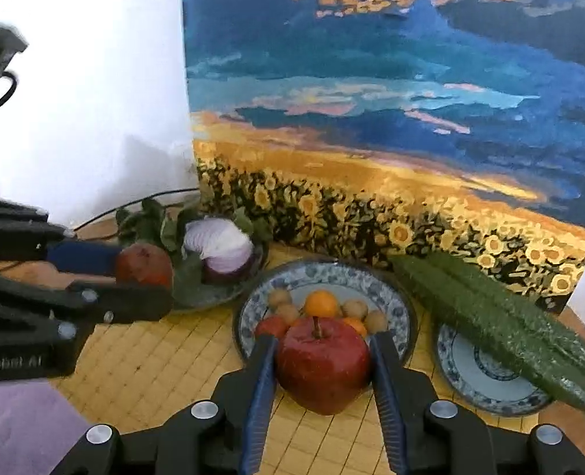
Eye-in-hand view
<question>Is the spot at pixel (x=350, y=42) less than 20 centimeters out from the lens? (yes/no)</question>
<answer>no</answer>
<question>Let me know the depth of the spot at pixel (x=115, y=132). Roughly is fine.</question>
<answer>47 centimeters</answer>
<question>Need depth of the spot at pixel (x=169, y=433) from the camera. Roughly is fine.</question>
<answer>7 centimeters</answer>
<question>Work out how far the short stem at (x=317, y=326) is from the camera's viewpoint. Roughly is fine.</question>
<answer>11 centimeters</answer>
<question>How long would a straight line from the short stem at (x=317, y=326) to the spot at pixel (x=434, y=147) be? Roughly is fine.</question>
<answer>26 centimeters</answer>
<question>Tell me the distance from the viewpoint to the spot at pixel (x=434, y=147). Roughly is fine.</question>
<answer>31 centimeters</answer>
